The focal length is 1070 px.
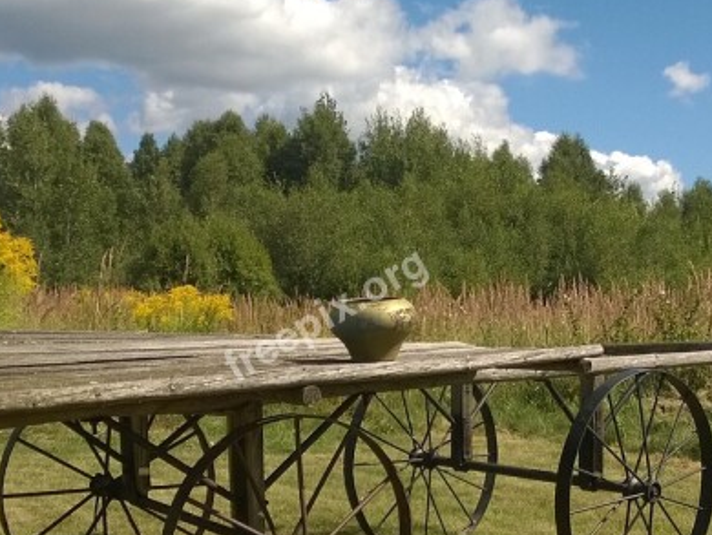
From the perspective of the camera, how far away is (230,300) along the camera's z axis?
608 inches

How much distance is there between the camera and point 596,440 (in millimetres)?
4716

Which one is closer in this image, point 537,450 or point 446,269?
point 537,450

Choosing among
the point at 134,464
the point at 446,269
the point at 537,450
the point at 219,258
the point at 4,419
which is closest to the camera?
the point at 4,419

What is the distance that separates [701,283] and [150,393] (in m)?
9.08

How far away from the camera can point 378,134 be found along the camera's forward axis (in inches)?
1766

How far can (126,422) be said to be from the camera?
451cm

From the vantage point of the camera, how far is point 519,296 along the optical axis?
12447 millimetres

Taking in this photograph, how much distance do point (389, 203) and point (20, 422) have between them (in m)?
30.7

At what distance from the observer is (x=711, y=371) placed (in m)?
9.67

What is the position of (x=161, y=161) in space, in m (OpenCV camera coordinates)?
(-8.93, -4.81, 50.33)

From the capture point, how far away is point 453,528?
20.4ft

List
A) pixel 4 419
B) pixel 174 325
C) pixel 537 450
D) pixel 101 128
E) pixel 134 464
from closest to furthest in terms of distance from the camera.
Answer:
pixel 4 419, pixel 134 464, pixel 537 450, pixel 174 325, pixel 101 128

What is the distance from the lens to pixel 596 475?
4.70m

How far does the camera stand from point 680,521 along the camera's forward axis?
6.38 m

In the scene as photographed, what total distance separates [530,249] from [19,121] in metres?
19.2

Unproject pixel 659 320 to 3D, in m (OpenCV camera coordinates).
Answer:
(2.94, 0.51, 10.33)

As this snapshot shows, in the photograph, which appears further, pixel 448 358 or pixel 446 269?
pixel 446 269

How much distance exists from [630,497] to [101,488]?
2.47m

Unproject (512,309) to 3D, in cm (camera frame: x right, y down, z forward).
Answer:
(173, 47, 1190)

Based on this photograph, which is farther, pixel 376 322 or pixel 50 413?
pixel 376 322

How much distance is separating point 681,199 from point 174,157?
940 inches

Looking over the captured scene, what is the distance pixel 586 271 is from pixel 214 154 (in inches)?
801
